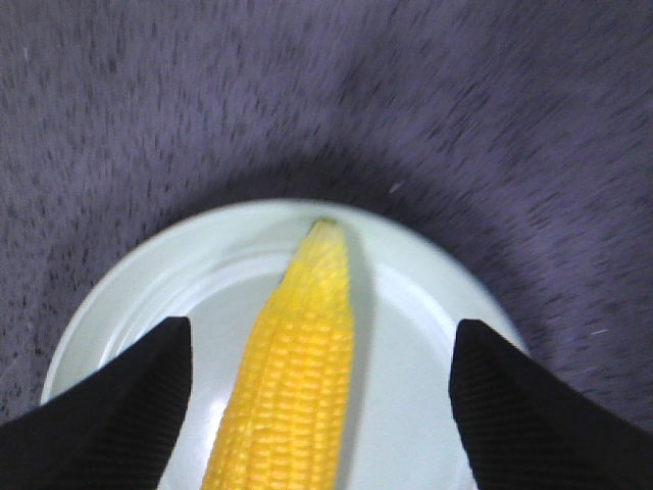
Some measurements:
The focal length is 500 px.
Question: Range to the point at (x=156, y=312)?
Answer: It's roughly 20.5 cm from the lens.

Question: what is distance of the point at (x=72, y=395) to the camera
Answer: It's roughly 8.1 cm from the lens.

Question: Please report the distance between the lens and the point at (x=145, y=321).
Answer: It's 20.5 cm away.

Question: Depth reading at the point at (x=302, y=172)?
Answer: Approximately 20.8 cm.

Question: I'd like the distance from the camera to the point at (x=352, y=307).
Answer: 20.2 cm or so.

Question: How far does the point at (x=36, y=55) sit from the point at (x=302, y=172)?
Answer: My estimate is 12.1 cm.

Question: How far is the point at (x=352, y=307) away from the point at (x=145, y=321)?
Answer: Roughly 8.4 cm in a straight line.

